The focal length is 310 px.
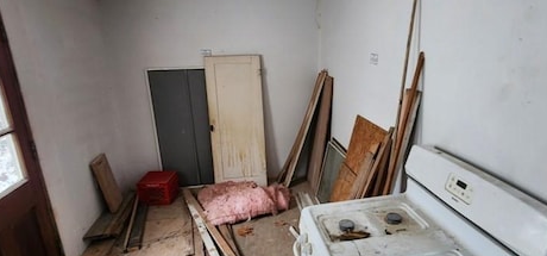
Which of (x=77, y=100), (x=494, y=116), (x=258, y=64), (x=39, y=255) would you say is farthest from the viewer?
(x=258, y=64)

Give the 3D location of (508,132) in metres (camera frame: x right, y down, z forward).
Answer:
(0.91, 0.02, 1.13)

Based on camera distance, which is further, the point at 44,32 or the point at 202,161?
the point at 202,161

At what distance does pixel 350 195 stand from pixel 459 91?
1.19 m

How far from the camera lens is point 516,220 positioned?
0.95m

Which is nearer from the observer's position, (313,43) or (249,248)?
(249,248)

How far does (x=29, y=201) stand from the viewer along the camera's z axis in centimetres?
220

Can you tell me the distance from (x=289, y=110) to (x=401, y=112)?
7.04 feet

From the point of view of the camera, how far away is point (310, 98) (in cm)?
387

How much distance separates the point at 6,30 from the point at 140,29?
1.47m

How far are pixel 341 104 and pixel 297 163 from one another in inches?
45.9

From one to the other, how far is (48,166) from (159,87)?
1.51 m

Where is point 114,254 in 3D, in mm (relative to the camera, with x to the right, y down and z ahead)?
(-1395, 1120, 2763)

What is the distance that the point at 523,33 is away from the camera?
1051mm

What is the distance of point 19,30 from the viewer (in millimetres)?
2260

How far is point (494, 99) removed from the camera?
1194 millimetres

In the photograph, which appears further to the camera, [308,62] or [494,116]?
[308,62]

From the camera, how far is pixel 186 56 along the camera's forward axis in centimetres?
362

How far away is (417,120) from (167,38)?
287 centimetres

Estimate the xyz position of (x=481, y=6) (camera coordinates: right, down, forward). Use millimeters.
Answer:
(876, -509, 1255)

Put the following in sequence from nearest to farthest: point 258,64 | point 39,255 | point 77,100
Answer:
point 39,255
point 77,100
point 258,64

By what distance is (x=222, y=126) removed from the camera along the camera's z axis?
12.4 feet

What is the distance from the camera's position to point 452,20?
1.44 metres
